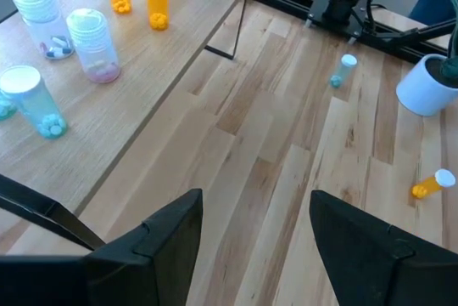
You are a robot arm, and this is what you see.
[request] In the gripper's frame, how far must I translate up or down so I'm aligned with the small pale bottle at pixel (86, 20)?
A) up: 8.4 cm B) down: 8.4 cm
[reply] A
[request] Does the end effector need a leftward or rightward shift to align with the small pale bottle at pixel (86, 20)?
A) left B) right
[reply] A
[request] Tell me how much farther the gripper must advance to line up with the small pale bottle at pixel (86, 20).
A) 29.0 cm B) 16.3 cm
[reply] B
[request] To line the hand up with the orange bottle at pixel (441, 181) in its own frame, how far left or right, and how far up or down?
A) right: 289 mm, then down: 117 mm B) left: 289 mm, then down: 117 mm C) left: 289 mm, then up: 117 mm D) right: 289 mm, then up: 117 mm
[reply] A
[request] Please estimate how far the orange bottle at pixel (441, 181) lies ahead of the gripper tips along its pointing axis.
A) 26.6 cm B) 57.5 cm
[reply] A
